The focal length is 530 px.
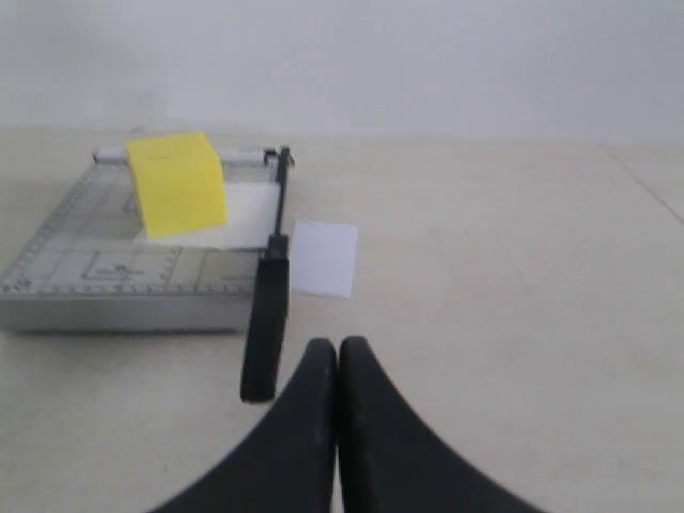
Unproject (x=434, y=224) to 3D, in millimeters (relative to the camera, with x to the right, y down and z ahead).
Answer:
(90, -9, 508)

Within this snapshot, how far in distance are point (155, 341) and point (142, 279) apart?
0.044 metres

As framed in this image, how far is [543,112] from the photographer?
25.63 inches

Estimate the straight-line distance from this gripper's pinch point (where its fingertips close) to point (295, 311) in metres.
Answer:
0.283

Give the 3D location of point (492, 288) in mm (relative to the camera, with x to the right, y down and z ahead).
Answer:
(123, 43, 430)

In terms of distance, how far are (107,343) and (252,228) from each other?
135 mm

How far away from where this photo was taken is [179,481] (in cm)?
28.6

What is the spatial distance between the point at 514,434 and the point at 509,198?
295 mm

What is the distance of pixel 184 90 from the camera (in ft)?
2.078

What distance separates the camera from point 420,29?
0.589m

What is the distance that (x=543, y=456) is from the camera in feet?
0.992

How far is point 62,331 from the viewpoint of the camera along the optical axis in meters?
0.376

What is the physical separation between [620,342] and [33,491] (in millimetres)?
380

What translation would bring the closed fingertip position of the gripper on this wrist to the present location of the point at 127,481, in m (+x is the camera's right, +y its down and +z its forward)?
(-0.114, 0.100, 0.165)

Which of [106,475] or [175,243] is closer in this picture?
[106,475]

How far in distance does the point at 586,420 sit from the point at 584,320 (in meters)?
0.097

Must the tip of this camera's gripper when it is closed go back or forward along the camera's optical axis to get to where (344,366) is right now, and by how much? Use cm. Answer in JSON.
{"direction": "back", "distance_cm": 1.9}

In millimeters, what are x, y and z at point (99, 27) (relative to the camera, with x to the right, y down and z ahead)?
(-267, -230, 590)

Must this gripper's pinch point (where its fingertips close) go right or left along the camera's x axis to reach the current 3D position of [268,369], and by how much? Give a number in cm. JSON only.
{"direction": "left", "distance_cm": 3.5}

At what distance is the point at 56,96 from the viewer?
639 mm

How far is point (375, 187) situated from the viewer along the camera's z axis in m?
0.566

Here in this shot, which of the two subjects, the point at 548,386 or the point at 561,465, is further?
the point at 548,386

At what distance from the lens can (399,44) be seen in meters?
0.599

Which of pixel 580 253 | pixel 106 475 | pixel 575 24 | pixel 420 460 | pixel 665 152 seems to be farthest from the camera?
pixel 665 152

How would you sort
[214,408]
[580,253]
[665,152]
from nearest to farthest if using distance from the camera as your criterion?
[214,408]
[580,253]
[665,152]

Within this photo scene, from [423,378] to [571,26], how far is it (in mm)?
450

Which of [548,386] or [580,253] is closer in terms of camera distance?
[548,386]
